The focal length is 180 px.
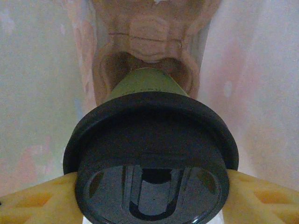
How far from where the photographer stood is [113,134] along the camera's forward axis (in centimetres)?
8.6

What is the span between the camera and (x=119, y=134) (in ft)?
0.28

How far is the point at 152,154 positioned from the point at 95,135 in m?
0.03

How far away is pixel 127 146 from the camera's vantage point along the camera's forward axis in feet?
0.26

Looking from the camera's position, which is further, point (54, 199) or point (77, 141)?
point (77, 141)

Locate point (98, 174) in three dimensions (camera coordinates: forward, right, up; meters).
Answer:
(0.080, -0.023, -0.027)

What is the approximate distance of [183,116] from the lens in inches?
3.57

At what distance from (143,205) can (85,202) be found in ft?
0.09

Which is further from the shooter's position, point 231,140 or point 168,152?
point 231,140

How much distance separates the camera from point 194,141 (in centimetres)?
8.2

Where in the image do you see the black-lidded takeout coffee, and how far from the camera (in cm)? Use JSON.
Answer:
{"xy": [149, 144], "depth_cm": 7.8}

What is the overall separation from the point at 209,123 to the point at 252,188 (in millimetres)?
33

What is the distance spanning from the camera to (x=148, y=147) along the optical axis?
77mm

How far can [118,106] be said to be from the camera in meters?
0.09

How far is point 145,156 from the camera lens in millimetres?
74

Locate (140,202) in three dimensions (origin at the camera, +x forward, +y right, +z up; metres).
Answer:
(0.090, -0.005, -0.045)
